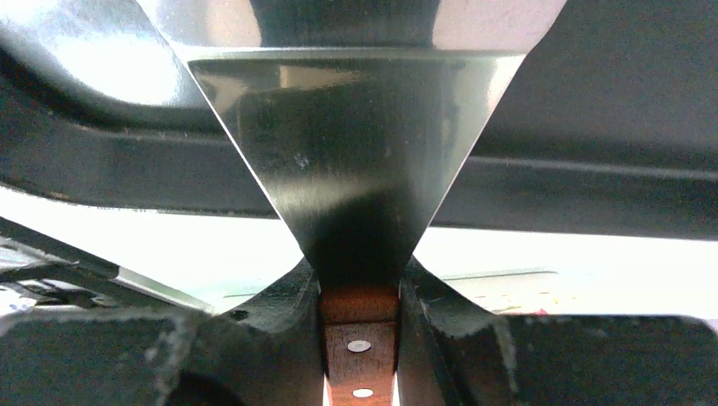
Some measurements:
Check the photo: how much farther is point column 52, row 64 than point column 595, row 353? (in cm) No need to be exact. Leave out the unit.
7
Tell me how far into the scene point column 203, row 155 sits, measured from the camera. (in cm) No need to be exact. Leave out the unit.
13
I need to know which of point column 483, row 211 and point column 437, row 312 is farther from the camera.
point column 483, row 211
how far apart point column 52, row 64 and point column 595, row 353
(in cm) No need to be exact. Leave out the unit.
14
How far off is point column 345, row 358 from whoever took this picture? (in cm) No need to be exact. Leave out the unit.
11
